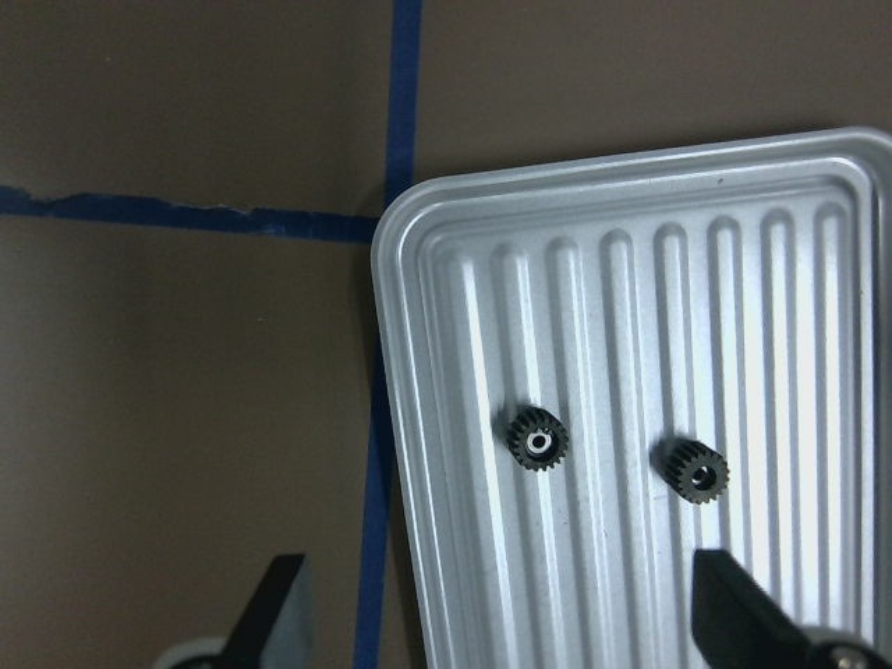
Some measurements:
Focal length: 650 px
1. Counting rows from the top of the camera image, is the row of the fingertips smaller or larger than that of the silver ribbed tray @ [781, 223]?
larger
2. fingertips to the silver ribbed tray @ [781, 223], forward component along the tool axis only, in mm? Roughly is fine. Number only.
94
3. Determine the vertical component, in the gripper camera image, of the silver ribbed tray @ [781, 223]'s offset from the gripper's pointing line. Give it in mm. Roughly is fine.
up: 90
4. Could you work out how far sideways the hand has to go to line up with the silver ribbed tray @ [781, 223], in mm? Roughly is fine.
right: 113
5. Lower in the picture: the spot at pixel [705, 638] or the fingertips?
the spot at pixel [705, 638]
